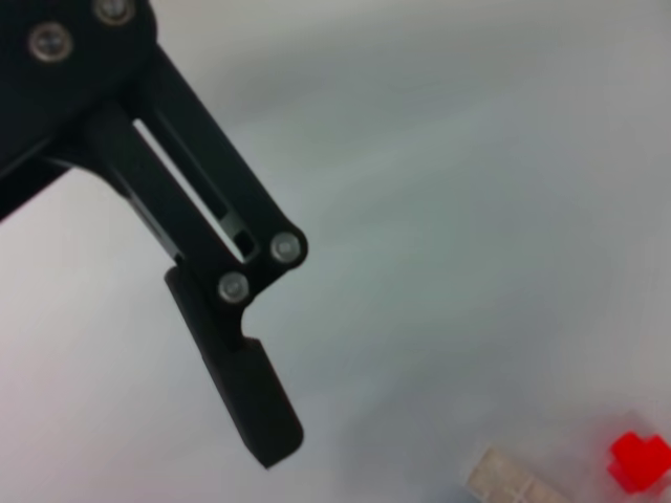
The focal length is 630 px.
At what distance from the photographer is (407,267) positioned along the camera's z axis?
236 mm

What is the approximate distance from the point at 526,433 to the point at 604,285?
0.059 meters

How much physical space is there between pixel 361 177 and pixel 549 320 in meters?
0.089

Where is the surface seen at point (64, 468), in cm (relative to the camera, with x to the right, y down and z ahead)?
(-9.8, 7.6, 22.6)

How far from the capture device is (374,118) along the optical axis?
25.9 cm

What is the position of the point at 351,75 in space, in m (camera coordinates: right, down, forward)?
(0.004, -0.075, 0.268)

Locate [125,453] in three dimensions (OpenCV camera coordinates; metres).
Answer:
(-0.076, 0.070, 0.226)

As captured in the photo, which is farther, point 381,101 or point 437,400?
point 381,101

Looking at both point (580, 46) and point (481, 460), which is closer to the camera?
point (481, 460)

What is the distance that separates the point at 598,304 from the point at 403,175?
3.37 inches

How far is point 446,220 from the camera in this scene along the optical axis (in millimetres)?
241

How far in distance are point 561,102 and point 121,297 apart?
0.188m

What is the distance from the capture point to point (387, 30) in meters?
0.273

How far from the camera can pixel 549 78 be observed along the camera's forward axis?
0.842 feet

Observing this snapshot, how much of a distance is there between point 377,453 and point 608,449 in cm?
7.5

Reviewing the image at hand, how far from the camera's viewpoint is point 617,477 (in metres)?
0.202

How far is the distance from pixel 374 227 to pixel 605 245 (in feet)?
0.274

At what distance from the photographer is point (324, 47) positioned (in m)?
0.274

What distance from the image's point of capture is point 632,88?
0.251 metres

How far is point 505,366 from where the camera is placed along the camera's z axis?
0.723 feet
